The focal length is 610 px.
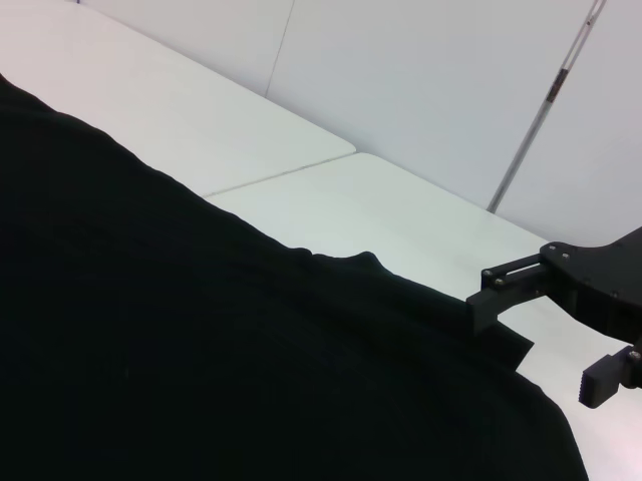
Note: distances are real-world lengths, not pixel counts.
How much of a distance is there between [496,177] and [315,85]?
0.294 m

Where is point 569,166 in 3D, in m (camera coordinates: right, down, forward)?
(0.317, -0.096, 0.767)

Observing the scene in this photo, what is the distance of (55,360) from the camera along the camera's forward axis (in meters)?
0.330

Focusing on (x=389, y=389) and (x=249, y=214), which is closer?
(x=389, y=389)

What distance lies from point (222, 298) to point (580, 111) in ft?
1.754

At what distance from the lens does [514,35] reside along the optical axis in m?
0.753

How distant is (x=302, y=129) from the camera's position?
0.868m

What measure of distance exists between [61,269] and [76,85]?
378 mm

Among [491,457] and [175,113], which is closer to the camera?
[491,457]

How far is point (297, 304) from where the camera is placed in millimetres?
454

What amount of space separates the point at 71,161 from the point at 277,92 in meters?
0.469

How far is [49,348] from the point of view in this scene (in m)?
0.335

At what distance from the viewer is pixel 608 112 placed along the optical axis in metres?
0.729

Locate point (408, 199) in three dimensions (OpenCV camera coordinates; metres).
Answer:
(0.118, -0.055, 0.763)

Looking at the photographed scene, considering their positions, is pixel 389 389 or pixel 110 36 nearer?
pixel 389 389

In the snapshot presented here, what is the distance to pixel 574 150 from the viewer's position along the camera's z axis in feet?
2.490

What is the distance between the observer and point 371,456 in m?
0.343

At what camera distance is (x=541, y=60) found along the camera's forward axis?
74.7cm

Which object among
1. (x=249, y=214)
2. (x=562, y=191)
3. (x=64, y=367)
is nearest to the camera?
(x=64, y=367)

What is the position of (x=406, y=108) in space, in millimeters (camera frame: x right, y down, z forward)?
(128, -187, 847)

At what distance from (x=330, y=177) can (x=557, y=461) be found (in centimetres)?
43.0

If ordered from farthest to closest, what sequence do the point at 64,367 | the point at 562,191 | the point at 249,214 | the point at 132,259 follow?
the point at 562,191, the point at 249,214, the point at 132,259, the point at 64,367

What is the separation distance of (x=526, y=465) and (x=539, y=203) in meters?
0.490
